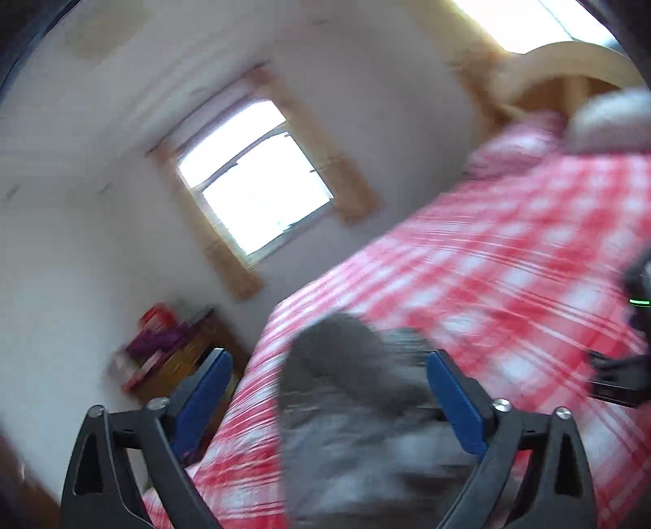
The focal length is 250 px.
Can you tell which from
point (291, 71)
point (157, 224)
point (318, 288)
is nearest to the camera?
point (318, 288)

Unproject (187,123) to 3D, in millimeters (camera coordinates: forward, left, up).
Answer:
(1907, 1423, 1603)

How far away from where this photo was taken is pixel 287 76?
70.60 inches

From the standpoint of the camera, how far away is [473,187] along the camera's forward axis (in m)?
0.974

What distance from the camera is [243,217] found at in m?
2.210

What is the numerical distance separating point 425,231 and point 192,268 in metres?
2.167

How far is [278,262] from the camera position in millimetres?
2213

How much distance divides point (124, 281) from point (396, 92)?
10.397ft

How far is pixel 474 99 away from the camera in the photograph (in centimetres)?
102.8

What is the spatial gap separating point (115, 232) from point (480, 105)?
11.266 feet

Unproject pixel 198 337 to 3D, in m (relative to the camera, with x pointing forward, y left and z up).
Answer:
(1.778, 1.023, -0.458)

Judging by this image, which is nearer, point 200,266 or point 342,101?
point 342,101

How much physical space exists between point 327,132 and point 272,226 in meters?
0.999

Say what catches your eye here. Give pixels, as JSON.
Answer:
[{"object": "jacket", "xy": [358, 407]}]

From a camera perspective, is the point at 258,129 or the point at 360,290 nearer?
the point at 360,290

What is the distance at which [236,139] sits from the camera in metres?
2.037

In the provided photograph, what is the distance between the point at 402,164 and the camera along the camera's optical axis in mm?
1979

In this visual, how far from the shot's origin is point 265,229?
2236mm
